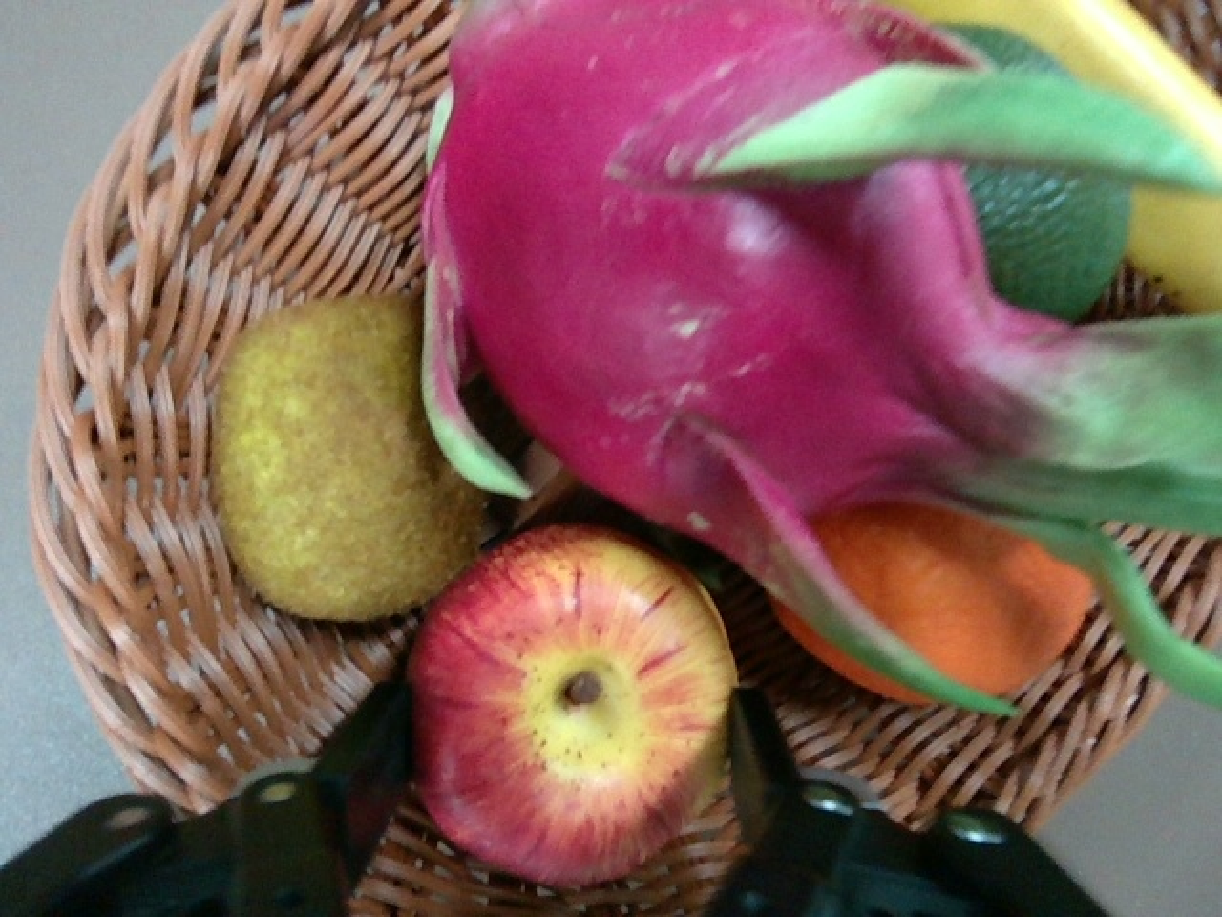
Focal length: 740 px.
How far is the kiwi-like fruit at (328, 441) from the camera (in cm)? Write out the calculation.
True size ≈ 6.5 cm
Opposite edges: (282, 308), (390, 616)
Size in the image = sqrt((390 - 282)^2 + (616 - 308)^2) = 326 px
Distance from the camera = focal length * true size / size in the image = 740 * 6.5 / 326 = 14.8 cm
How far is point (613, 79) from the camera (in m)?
0.11
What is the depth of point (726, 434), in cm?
11.7
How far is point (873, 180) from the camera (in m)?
0.11
